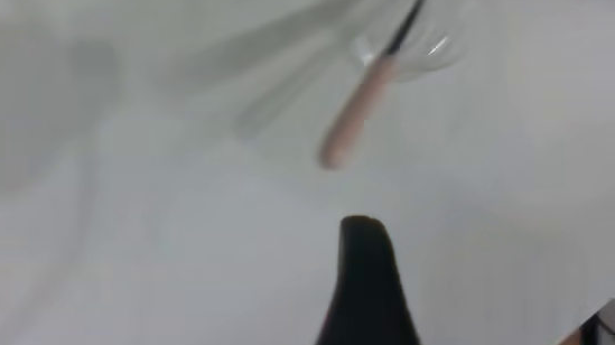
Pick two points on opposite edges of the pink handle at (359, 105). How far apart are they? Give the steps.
Physical size ≈ 6.4 cm
Opposite edges: (326, 168), (387, 55)
Size in pixels = √((387 - 326)² + (168 - 55)²) = 128 px
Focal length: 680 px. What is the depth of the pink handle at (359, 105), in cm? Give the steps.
Depth = focal length × physical size / size in pixels = 680 × 6.4 / 128 = 34.0 cm
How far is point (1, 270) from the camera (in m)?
0.250
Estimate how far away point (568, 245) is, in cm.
48.8
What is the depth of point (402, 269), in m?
0.385
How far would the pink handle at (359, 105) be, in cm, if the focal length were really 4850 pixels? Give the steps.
Depth = focal length × physical size / size in pixels = 4850 × 6.4 / 128 = 242.5 cm
